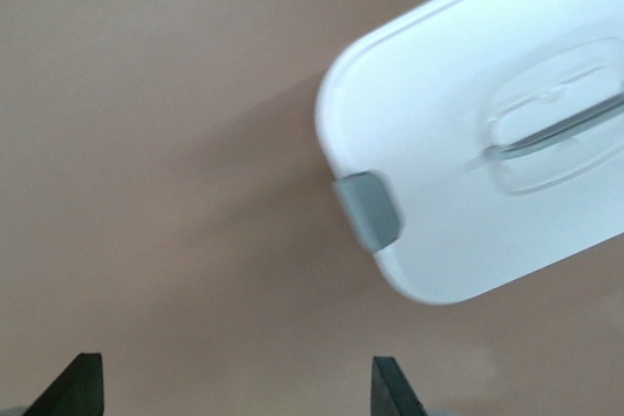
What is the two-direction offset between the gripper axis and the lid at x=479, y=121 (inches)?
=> 6.6 inches right, then 4.0 inches up
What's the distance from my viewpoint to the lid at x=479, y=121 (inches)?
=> approximately 13.3 inches
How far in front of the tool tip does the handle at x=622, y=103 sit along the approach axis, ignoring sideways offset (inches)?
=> approximately 7.2 inches
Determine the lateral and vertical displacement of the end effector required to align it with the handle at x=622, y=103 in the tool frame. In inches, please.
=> 10.8 inches right, then 4.5 inches up
